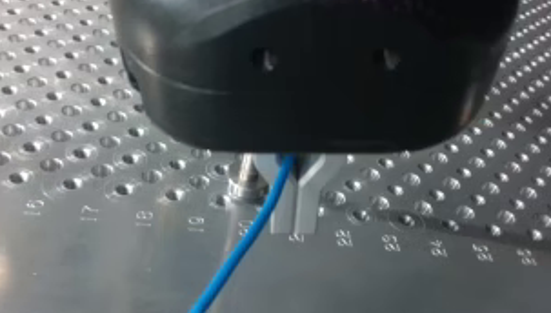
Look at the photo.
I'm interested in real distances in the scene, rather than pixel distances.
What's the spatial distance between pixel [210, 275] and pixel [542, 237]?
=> 0.153 meters.
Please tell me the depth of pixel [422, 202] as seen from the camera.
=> 0.252 meters.
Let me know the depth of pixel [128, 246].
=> 0.195 meters.
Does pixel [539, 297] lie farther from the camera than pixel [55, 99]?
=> No.
